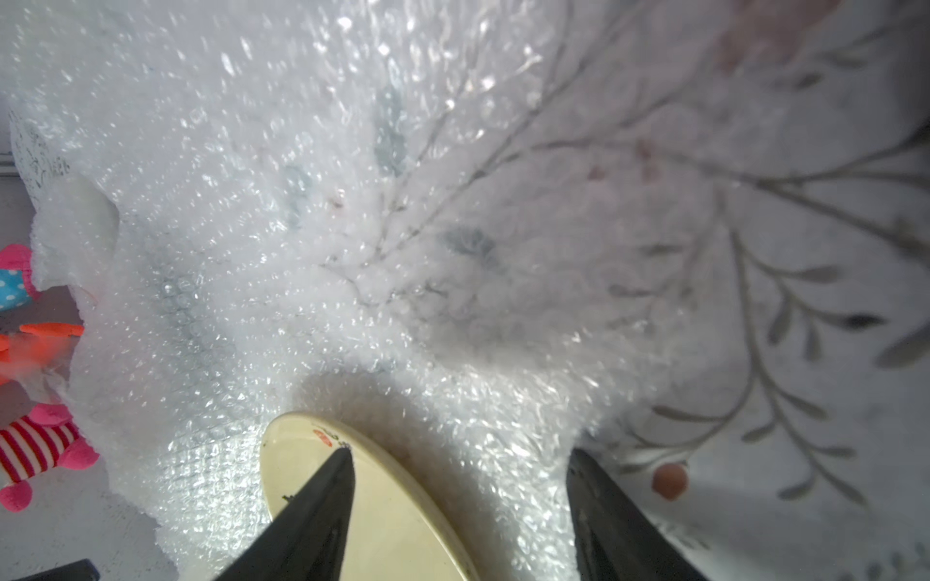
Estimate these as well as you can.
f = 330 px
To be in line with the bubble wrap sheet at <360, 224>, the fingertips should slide 0.039 m left.
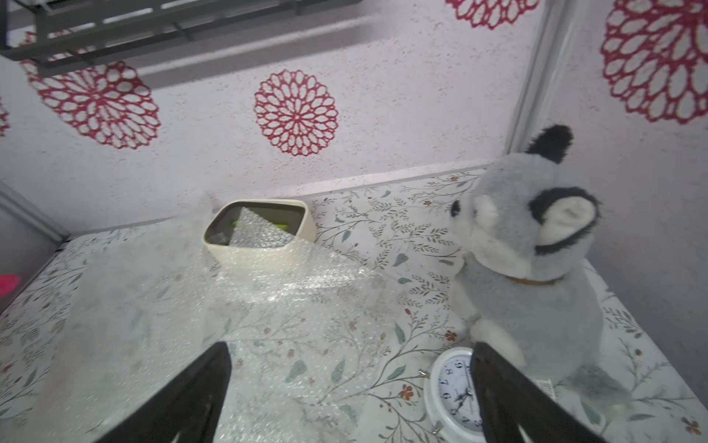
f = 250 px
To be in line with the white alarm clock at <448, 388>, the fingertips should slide 0.106 m right.
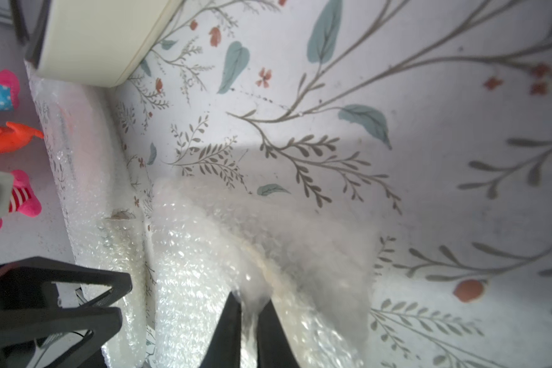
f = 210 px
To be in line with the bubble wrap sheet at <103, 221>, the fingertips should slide 0.177 m left.
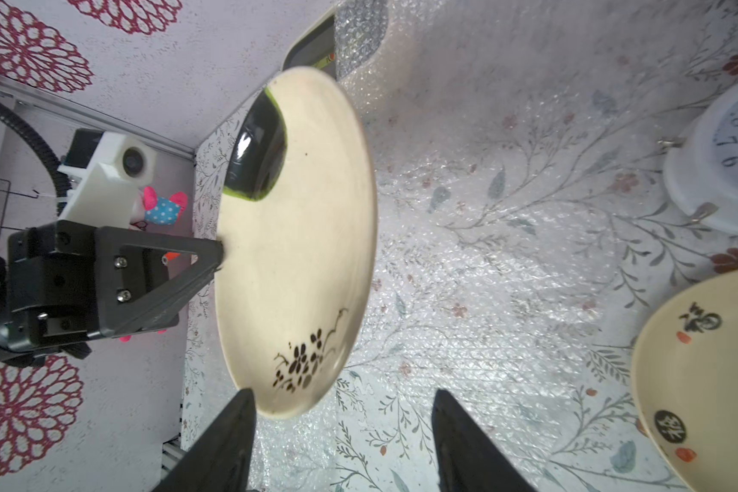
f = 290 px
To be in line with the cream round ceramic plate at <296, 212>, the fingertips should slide 0.027 m left.
